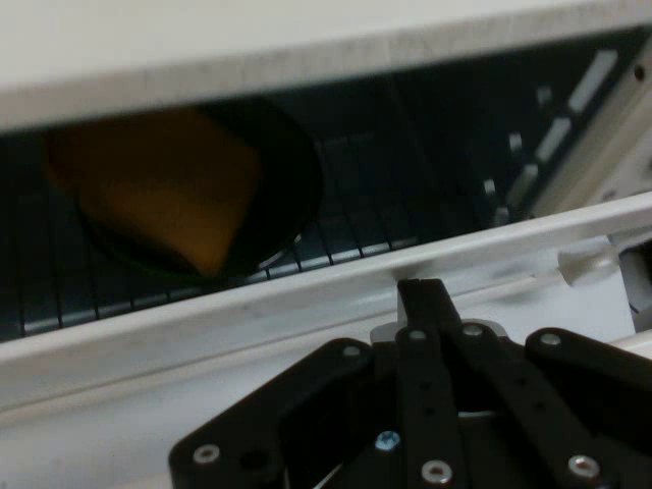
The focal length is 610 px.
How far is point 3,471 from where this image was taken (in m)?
0.387

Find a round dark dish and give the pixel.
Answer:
(290, 194)

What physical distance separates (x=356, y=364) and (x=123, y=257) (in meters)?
0.284

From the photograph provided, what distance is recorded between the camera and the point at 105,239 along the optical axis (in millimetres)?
391

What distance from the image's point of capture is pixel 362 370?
0.133m

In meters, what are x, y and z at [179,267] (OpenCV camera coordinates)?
(-0.092, 0.015, 0.387)

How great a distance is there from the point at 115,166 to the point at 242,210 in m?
0.082

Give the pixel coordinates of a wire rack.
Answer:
[336,245]

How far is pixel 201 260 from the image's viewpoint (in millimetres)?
382

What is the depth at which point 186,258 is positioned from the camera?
0.383 metres

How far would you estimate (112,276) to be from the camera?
0.428m

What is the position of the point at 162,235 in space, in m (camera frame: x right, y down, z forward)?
(-0.101, -0.005, 0.381)

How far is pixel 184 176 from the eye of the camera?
38.8cm

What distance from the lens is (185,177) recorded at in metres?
0.388
